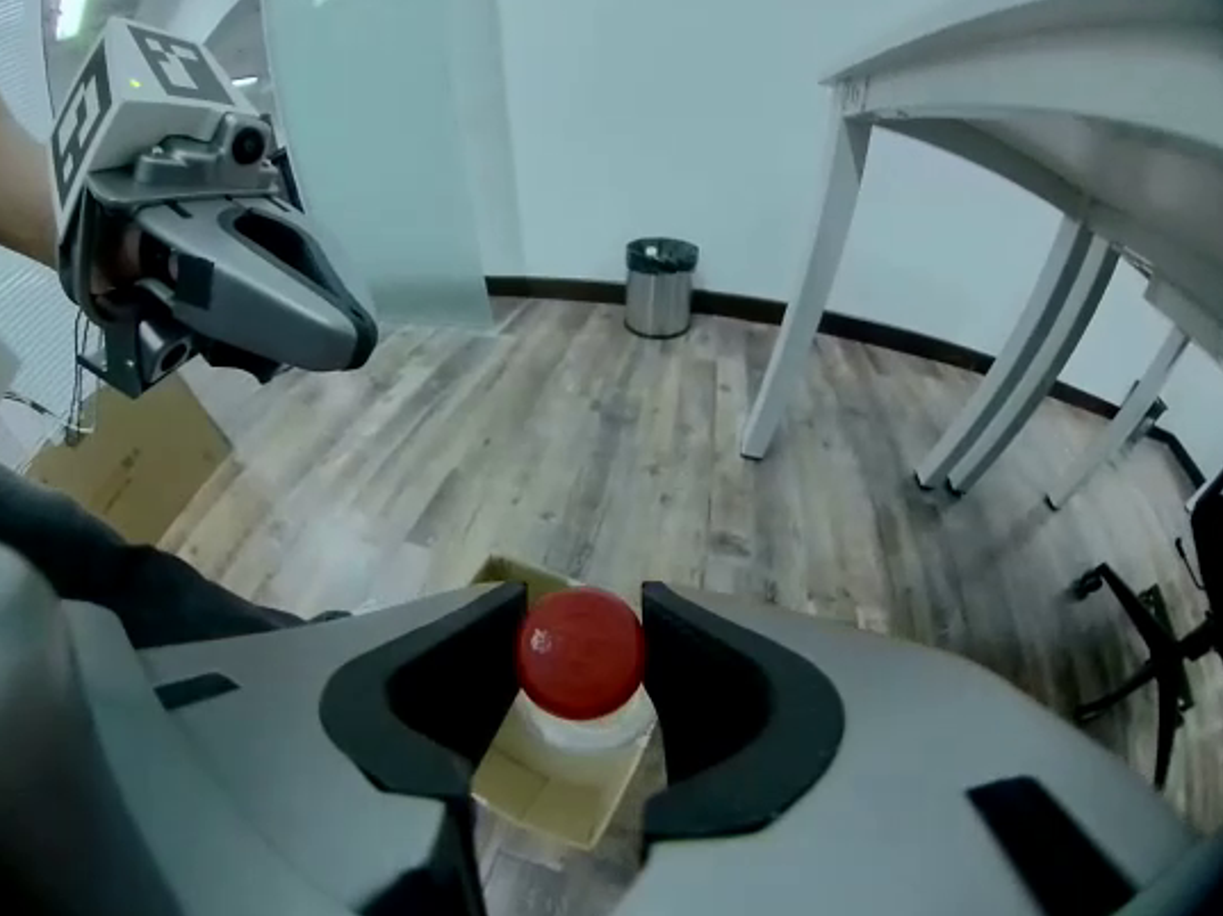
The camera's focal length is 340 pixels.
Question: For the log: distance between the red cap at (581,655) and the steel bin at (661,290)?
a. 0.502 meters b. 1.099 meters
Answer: b.

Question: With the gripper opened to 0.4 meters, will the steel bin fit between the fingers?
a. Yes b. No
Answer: a.

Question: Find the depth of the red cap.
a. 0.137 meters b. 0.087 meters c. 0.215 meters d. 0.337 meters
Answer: b.

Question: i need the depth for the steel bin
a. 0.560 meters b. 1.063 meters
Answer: b.

